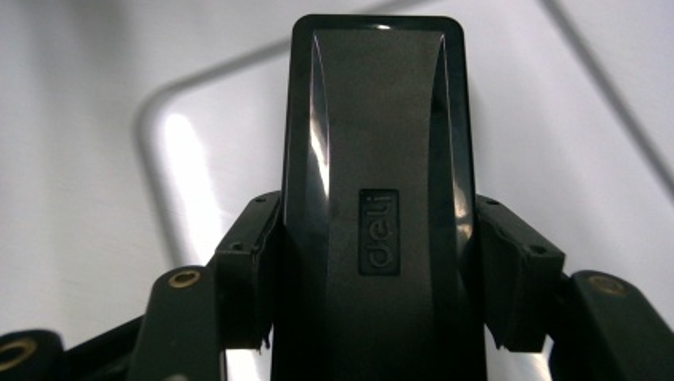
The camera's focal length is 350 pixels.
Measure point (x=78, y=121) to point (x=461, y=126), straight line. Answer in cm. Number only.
13.6

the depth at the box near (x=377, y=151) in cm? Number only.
7.9

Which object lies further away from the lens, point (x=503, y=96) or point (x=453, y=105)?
point (x=503, y=96)

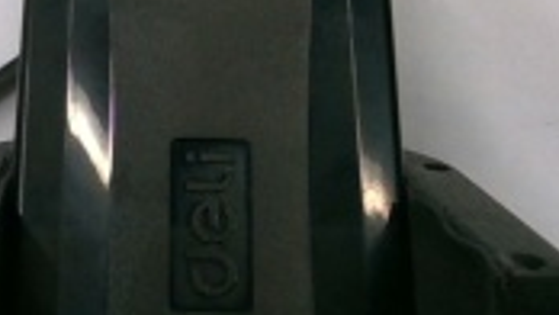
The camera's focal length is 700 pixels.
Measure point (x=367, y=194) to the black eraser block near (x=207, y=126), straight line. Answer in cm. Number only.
1.9

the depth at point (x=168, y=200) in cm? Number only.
7.4

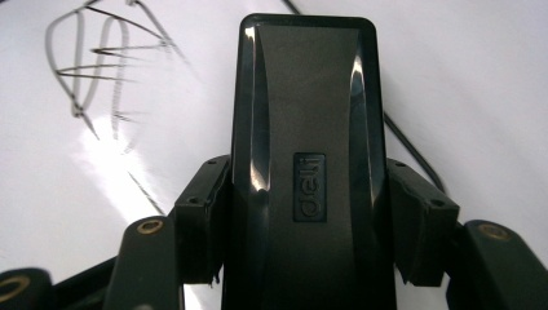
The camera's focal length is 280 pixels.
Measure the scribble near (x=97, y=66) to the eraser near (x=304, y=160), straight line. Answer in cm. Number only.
11.2

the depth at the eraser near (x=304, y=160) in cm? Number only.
7.7

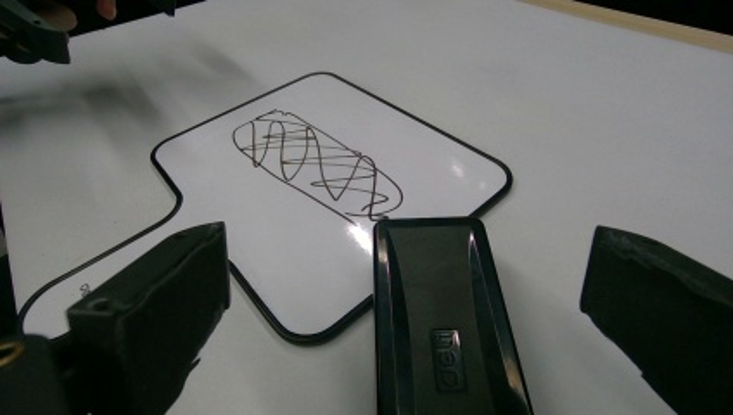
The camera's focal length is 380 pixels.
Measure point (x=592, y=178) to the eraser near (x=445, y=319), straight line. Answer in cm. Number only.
14.6

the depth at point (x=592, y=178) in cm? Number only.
22.1

